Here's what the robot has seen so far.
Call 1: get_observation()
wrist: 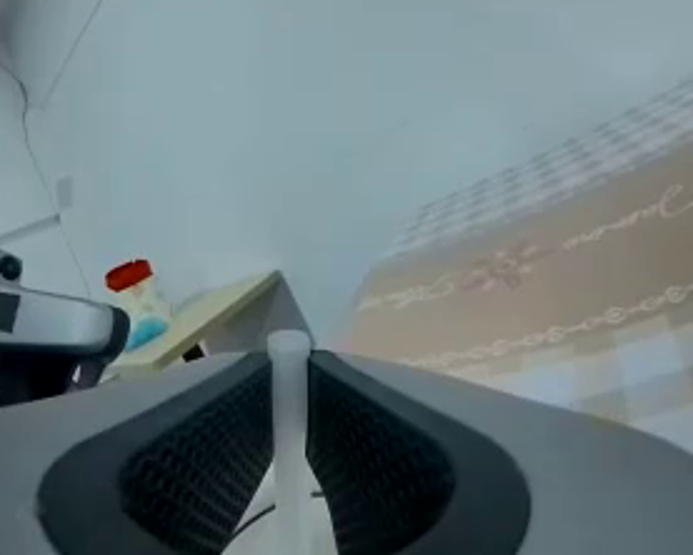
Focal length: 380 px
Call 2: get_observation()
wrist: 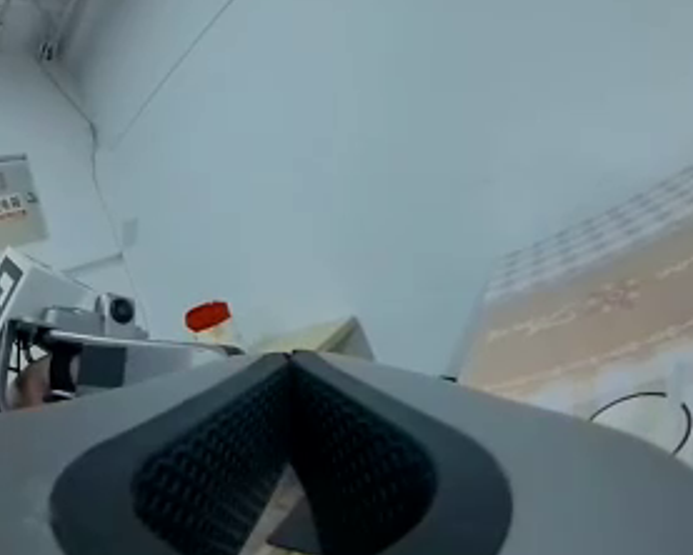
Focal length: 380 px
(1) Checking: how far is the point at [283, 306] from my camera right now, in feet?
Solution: Estimated at 5.6 feet.
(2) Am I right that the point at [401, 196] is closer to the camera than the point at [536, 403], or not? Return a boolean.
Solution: false
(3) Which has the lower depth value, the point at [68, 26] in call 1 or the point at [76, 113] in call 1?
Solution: Looks like the point at [68, 26] in call 1.
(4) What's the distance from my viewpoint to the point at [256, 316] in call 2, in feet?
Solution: 5.9 feet from the camera.
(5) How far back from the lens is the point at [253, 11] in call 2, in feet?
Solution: It's 4.1 feet away.
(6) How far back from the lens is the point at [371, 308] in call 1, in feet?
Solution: I'd estimate 1.9 feet.
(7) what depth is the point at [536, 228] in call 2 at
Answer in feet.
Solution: It's about 3.6 feet away.
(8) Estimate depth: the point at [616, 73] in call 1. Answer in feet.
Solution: Around 2.3 feet.
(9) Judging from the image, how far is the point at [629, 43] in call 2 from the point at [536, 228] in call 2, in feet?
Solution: They're about 1.9 feet apart.
